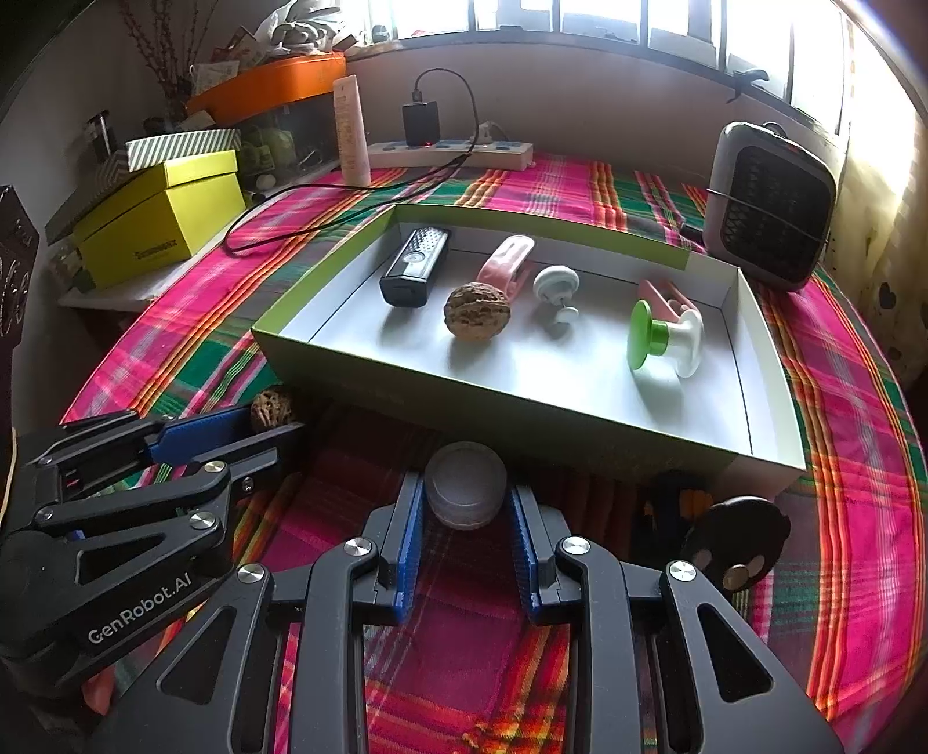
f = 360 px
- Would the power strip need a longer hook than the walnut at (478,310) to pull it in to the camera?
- Yes.
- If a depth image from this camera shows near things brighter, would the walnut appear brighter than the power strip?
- Yes.
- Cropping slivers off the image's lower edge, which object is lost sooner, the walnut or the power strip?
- The walnut.
